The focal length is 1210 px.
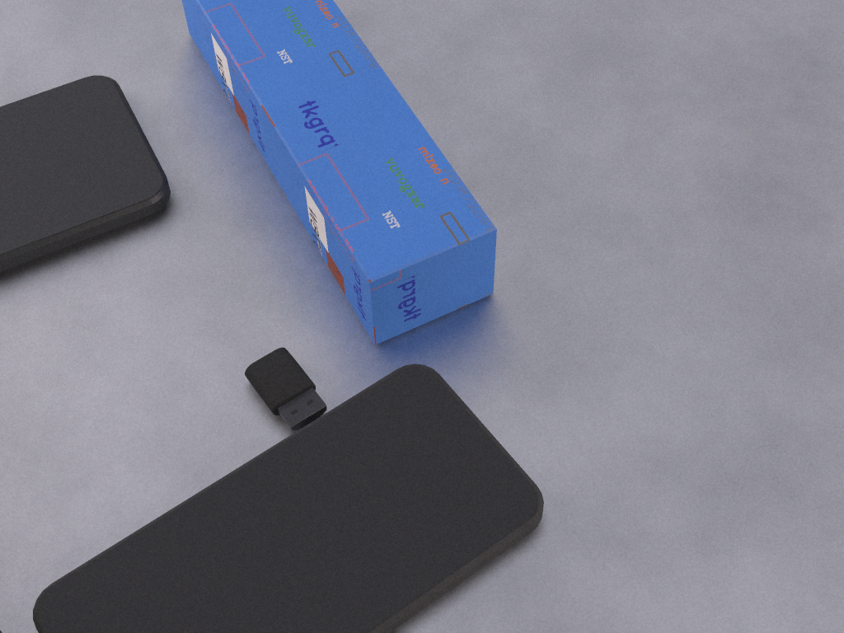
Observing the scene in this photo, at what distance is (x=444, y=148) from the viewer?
1.564 feet

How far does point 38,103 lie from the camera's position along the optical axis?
1.584 feet

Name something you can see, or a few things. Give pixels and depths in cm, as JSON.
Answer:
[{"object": "phone", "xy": [318, 527], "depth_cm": 37.5}]

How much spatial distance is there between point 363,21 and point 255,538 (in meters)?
0.25

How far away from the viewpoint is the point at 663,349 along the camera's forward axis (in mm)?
421

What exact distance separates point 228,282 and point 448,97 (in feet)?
0.41

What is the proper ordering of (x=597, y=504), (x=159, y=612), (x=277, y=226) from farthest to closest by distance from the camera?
(x=277, y=226) > (x=597, y=504) > (x=159, y=612)

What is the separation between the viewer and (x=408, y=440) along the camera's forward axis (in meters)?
0.39

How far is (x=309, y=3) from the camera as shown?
470mm

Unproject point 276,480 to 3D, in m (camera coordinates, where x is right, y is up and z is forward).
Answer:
(-0.046, -0.052, 0.385)

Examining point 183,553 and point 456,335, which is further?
point 456,335

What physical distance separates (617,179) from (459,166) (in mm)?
61

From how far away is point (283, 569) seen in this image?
1.206 ft

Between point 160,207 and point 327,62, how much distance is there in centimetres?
8.4

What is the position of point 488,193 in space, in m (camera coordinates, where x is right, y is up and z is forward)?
(0.025, 0.047, 0.463)

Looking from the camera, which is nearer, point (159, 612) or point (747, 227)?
point (159, 612)

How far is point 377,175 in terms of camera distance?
0.42m

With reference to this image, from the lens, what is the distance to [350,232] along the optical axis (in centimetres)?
40.4
